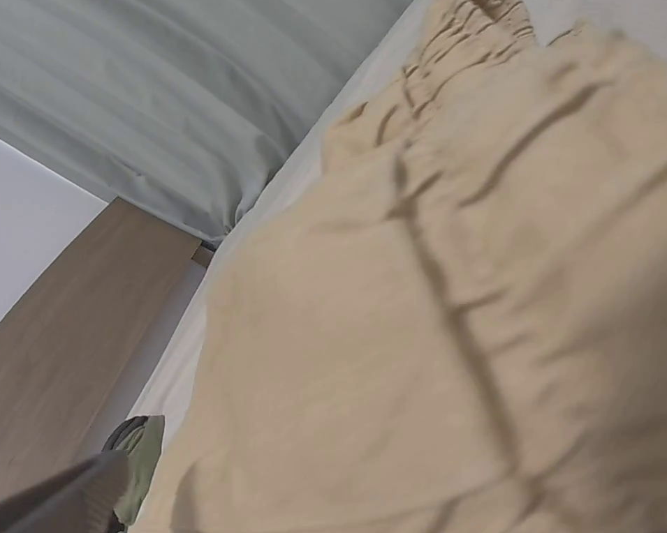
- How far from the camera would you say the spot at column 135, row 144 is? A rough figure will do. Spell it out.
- one hundred thirteen centimetres
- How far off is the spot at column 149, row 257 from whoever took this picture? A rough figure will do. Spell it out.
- one hundred nineteen centimetres
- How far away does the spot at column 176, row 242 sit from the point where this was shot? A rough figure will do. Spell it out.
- one hundred twenty-nine centimetres
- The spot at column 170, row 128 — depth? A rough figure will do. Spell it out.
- one hundred nine centimetres
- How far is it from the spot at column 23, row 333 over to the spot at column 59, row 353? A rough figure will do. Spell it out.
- thirteen centimetres
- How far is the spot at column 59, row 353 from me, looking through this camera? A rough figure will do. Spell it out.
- eighty-three centimetres
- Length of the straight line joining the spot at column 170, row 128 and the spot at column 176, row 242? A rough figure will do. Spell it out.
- forty-three centimetres
